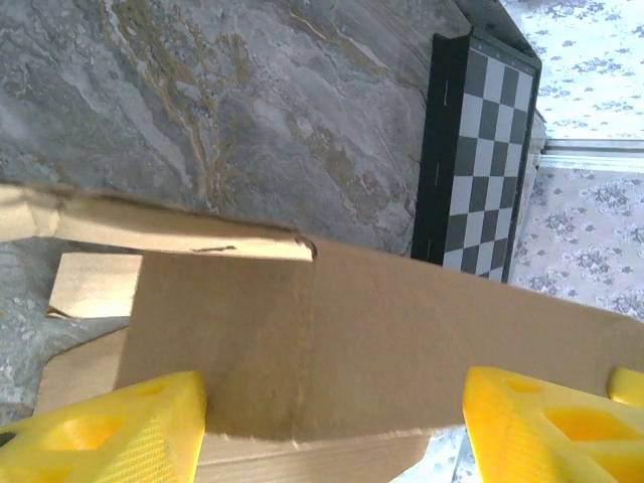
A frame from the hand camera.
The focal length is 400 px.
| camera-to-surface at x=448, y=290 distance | 5.5 inches |
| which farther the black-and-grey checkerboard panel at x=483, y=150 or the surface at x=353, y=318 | the black-and-grey checkerboard panel at x=483, y=150 |
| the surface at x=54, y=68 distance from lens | 7.5 inches |
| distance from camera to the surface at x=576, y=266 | 26.8 inches |
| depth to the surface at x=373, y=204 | 15.0 inches |
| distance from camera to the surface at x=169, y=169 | 9.4 inches |
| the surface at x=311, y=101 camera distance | 11.9 inches |
